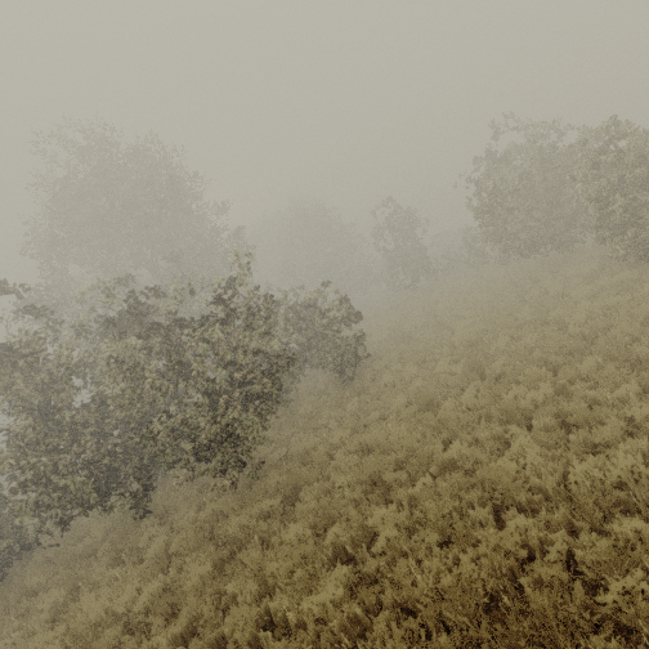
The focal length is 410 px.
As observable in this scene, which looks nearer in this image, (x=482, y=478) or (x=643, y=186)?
(x=482, y=478)

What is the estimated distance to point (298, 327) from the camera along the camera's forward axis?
1586 cm

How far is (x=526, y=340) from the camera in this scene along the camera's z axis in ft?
37.9

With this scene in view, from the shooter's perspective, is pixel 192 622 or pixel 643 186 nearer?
pixel 192 622

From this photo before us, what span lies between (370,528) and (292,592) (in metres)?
1.69

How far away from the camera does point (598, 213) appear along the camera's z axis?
528 inches

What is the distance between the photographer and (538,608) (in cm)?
410

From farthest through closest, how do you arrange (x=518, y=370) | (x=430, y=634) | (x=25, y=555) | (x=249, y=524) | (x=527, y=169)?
(x=527, y=169), (x=25, y=555), (x=518, y=370), (x=249, y=524), (x=430, y=634)

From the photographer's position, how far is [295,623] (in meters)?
5.97

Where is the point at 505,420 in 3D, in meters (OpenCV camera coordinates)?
(3.60, 1.89, 8.26)

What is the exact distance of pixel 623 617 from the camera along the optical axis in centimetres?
409

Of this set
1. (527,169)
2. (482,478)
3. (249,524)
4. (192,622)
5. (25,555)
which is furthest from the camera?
(527,169)

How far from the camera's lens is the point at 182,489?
1319cm

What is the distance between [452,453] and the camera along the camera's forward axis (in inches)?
307

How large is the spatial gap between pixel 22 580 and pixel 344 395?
393 inches

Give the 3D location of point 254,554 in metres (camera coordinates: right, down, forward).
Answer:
(-1.17, 3.83, 7.09)

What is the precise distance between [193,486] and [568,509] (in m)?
10.8

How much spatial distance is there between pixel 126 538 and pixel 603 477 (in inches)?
422

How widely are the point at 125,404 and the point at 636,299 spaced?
12.9 m

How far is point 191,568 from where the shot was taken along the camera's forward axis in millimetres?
8281

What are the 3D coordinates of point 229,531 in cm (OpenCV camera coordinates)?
(-191, 416, 857)

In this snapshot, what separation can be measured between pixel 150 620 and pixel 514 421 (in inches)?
303

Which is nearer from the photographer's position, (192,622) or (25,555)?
(192,622)
